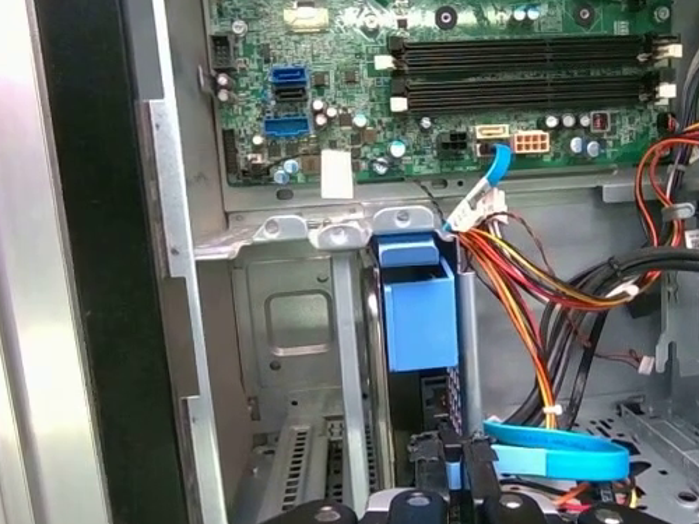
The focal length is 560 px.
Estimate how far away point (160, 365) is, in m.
0.139
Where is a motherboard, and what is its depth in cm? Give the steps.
Position in the image: (414, 45)
Endpoints: (210, 52), (671, 41)
Size in the image = √((671 - 210)² + (52 - 41)²) = 461 px
Actual size ≈ 23.9 cm
Distance from the camera = focal length × actual size / size in the image = 560 × 23.9 / 461 = 29.0 cm
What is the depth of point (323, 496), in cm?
23.6
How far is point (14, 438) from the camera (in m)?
0.136
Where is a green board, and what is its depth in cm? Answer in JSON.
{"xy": [323, 17], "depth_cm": 28.3}
